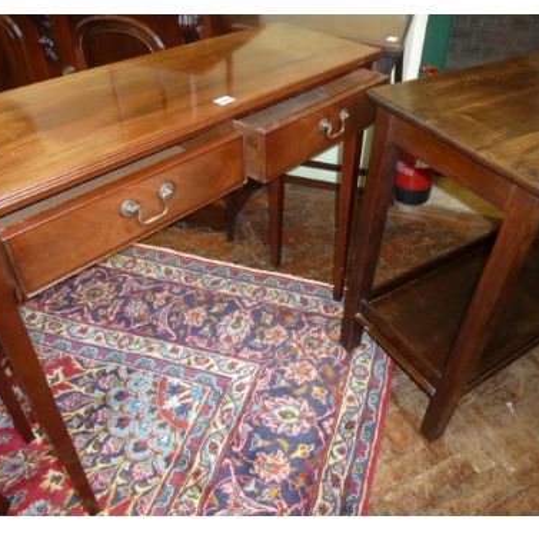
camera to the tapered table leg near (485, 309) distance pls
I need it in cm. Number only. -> 132.4
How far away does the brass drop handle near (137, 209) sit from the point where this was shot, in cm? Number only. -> 116.7
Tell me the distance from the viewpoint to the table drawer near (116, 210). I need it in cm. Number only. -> 114.4
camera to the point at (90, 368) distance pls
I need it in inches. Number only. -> 67.1
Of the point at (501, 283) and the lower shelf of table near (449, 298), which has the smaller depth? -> point at (501, 283)
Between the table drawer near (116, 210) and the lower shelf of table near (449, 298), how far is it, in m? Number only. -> 0.911
